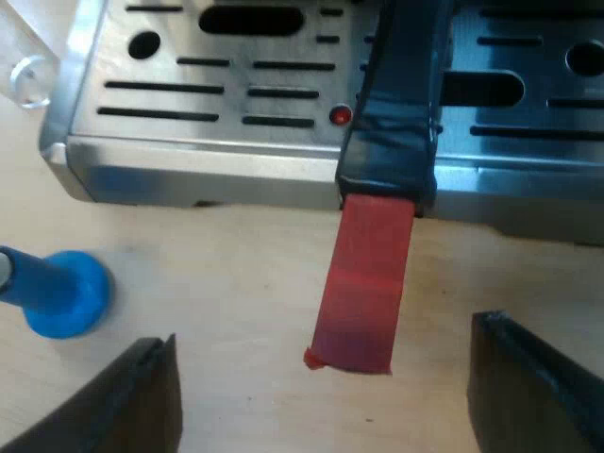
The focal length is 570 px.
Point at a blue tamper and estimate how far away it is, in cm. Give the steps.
Location: (58, 291)
Endpoints: (54, 338), (58, 253)
Size in pixels = √((58 - 54)² + (338 - 253)²) = 85 px
True size ≈ 4.7 cm
Depth = focal length · true size / size in pixels = 570 · 4.7 / 85 = 31.5 cm
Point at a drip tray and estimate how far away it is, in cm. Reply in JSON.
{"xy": [236, 123], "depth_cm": 28.8}
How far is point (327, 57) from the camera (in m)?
0.29
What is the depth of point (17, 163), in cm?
37.1
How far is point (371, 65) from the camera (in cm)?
16.5
